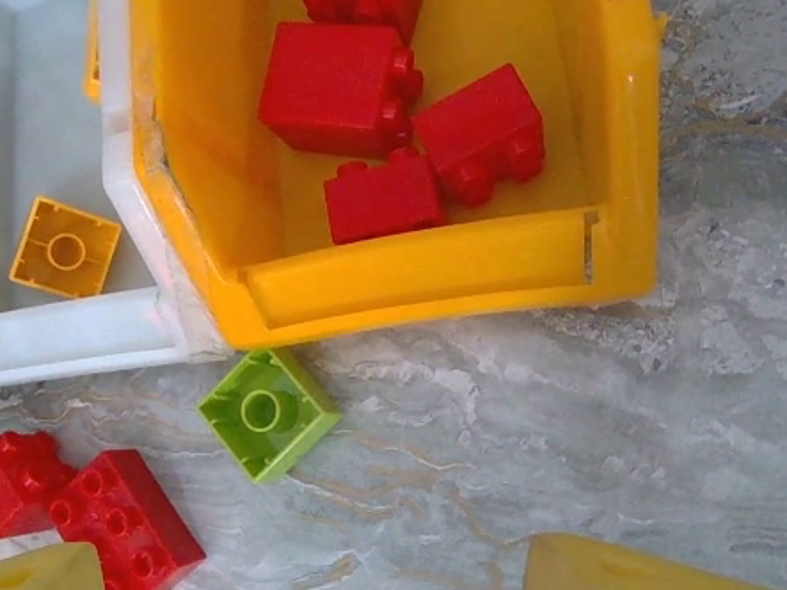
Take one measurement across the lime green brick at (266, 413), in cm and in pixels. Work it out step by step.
True size ≈ 3.5 cm
Opposite edges: (228, 449), (310, 373)
Apparent size = √((310 - 228)² + (449 - 373)²) = 112 px
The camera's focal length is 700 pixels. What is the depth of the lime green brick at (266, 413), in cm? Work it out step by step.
Distance = focal length · true size / apparent size = 700 · 3.5 / 112 = 21.9 cm
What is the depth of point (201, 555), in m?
0.235
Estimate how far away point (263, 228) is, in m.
0.223
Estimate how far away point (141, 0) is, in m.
0.183
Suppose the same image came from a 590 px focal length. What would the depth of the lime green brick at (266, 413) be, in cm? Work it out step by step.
Distance = focal length · true size / apparent size = 590 · 3.5 / 112 = 18.4 cm
